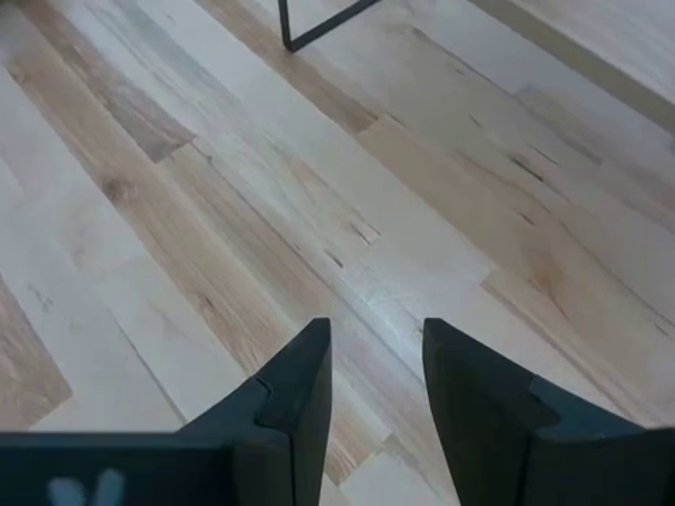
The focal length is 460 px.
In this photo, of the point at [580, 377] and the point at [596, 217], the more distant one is the point at [596, 217].
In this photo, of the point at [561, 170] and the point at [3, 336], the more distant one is the point at [561, 170].
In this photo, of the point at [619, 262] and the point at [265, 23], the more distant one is the point at [265, 23].
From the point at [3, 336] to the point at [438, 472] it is 28.7 centimeters.
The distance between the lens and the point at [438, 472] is 26.0 centimeters.
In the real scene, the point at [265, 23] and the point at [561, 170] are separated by 29.2 centimeters, point to point.
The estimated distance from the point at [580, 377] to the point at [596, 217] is 12.1 centimeters.
